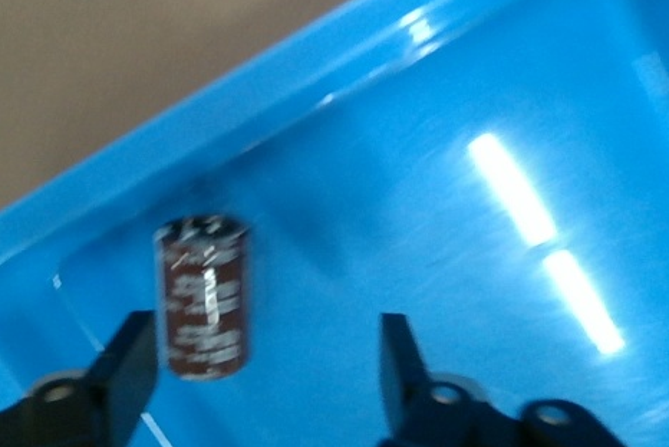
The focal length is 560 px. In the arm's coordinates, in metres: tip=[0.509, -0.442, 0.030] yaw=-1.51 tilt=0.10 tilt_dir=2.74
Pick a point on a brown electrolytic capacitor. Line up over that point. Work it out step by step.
Brown electrolytic capacitor: pixel (206, 298)
Going straight down, the gripper lands at: (276, 309)
Gap right in the image ≈ -0.017 m
Gap up in the image ≈ 0.020 m
Image right, in the arm's axes = (cos(yaw), sin(yaw)) = (cos(-1.51), sin(-1.51)) = (0.061, -0.998)
Image up, in the arm's axes = (-sin(yaw), cos(yaw)) = (0.998, 0.061)
Move = gap right × image right + gap up × image up = -0.017 × (0.061, -0.998) + 0.020 × (0.998, 0.061) = (0.019, 0.018) m
New position = tip + move = (0.509, -0.442) + (0.019, 0.018) = (0.528, -0.424) m
Length of the move = √(0.019² + 0.018²) = 0.026 m
Lined up before the move (within 0.02 m)? 0.026 ≥ 0.02, so no
